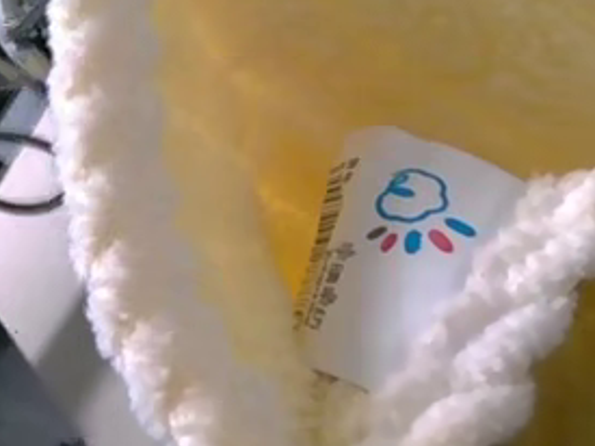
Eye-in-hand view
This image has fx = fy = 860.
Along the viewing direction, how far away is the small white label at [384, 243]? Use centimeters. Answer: around 8.6 cm
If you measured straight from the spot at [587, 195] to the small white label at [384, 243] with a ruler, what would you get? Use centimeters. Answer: around 2.2 cm
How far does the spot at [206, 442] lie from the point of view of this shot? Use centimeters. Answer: around 6.1 cm
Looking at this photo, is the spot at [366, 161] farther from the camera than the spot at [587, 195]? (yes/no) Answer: yes
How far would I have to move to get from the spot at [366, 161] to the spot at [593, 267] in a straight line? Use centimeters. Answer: around 3.6 cm
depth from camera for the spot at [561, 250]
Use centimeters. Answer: around 6.8 cm
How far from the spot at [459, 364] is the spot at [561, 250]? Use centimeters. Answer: around 1.2 cm
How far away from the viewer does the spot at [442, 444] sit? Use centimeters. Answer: around 6.3 cm
